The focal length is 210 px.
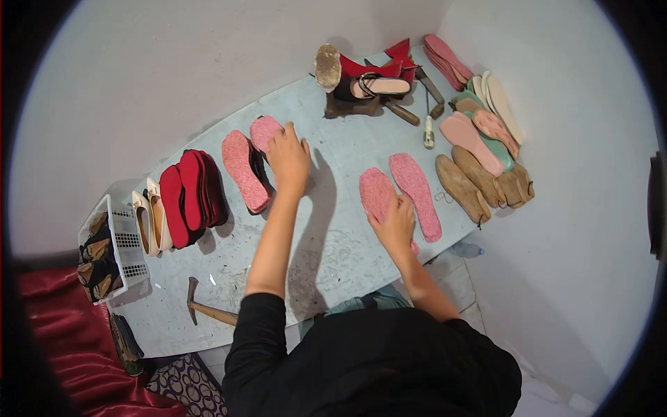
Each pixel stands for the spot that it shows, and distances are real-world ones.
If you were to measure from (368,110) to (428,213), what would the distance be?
1.109ft

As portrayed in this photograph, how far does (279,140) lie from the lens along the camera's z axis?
37.5cm

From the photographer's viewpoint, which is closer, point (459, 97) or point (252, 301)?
point (252, 301)

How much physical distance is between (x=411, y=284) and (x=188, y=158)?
63.7 cm

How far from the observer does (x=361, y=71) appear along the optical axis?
0.55 metres

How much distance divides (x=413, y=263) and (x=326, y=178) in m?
0.32

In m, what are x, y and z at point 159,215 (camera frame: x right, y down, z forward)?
(-0.611, 0.032, 0.540)

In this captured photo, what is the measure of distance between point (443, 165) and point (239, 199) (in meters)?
0.59

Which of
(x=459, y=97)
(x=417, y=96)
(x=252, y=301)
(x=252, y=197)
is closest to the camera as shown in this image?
(x=252, y=301)

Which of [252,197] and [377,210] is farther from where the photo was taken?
[377,210]

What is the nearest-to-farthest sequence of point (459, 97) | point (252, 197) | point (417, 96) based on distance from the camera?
point (252, 197), point (459, 97), point (417, 96)

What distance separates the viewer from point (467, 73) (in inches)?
21.66

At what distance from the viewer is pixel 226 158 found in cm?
50.1

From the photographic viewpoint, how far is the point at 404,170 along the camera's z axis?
1.820ft

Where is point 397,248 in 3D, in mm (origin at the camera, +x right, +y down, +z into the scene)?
(117, 85, 412)

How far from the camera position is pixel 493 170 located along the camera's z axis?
1.720ft

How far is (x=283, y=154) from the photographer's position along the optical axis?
1.205 feet

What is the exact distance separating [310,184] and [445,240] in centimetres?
41.6

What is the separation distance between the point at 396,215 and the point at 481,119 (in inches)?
16.70

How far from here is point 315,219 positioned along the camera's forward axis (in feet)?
1.84

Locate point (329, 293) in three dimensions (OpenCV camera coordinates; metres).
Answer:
(-0.025, 0.234, 0.540)

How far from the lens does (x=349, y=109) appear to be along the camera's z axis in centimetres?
57.2

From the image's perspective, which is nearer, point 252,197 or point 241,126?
point 252,197
